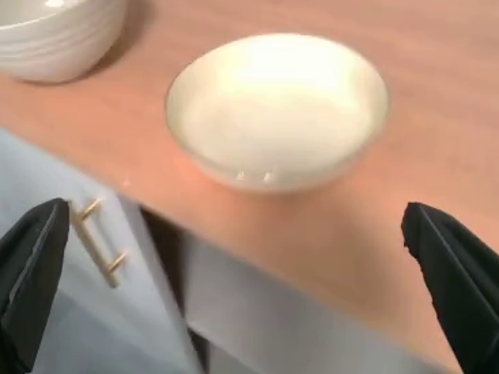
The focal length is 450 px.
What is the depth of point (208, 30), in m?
0.41
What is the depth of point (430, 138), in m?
0.30
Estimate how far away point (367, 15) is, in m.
0.41
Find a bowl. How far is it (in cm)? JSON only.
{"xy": [279, 101], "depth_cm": 33.0}
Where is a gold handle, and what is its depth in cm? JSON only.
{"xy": [97, 261], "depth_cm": 45.3}
